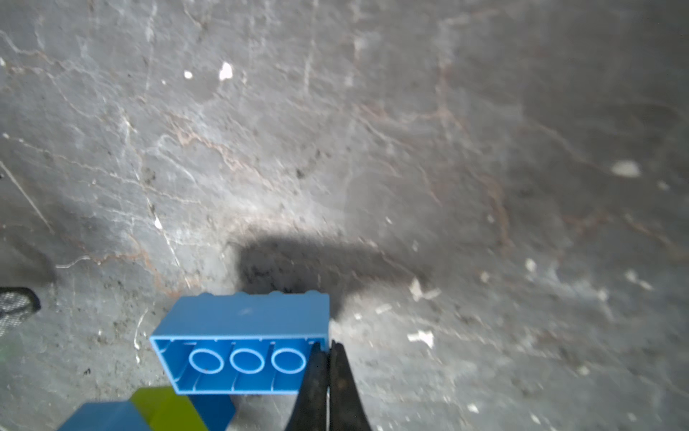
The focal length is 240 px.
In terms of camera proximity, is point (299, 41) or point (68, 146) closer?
point (299, 41)

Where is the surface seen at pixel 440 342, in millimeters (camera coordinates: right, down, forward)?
(50, 54, 111)

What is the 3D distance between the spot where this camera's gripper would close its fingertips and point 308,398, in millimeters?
30

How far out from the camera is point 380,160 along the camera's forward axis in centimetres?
8.9

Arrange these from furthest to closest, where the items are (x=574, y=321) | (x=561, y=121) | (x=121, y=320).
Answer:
(x=121, y=320) → (x=574, y=321) → (x=561, y=121)

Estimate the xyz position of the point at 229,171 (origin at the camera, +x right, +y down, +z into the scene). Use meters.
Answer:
(-0.044, -0.018, 0.103)

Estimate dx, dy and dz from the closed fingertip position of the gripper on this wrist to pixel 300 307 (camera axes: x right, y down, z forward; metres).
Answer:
(-0.014, -0.015, 0.005)

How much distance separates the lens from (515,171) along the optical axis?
82mm

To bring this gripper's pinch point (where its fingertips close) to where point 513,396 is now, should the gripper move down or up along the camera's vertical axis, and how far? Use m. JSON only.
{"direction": "down", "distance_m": 0.028}

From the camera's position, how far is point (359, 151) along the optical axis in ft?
0.29

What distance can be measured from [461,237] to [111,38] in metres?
0.15

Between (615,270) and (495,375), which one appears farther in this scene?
(495,375)

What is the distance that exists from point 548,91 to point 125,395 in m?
0.30

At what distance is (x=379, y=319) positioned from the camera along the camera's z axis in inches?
4.46

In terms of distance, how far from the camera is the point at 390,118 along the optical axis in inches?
3.32

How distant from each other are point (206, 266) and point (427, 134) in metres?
0.12

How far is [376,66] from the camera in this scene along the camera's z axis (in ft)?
0.26

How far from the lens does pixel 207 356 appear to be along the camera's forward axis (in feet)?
0.34

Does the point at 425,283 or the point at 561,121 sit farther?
the point at 425,283

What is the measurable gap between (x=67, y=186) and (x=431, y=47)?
0.584ft

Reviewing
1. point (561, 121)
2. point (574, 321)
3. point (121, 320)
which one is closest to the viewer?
point (561, 121)

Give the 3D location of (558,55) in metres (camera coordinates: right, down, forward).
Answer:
(0.066, -0.044, 0.070)

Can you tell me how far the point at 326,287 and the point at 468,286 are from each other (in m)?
0.06

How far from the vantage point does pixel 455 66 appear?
0.08 m

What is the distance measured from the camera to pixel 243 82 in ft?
0.29

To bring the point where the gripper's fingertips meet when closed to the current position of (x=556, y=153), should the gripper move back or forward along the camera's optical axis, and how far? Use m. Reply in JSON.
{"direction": "back", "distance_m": 0.017}

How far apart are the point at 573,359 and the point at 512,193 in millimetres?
76
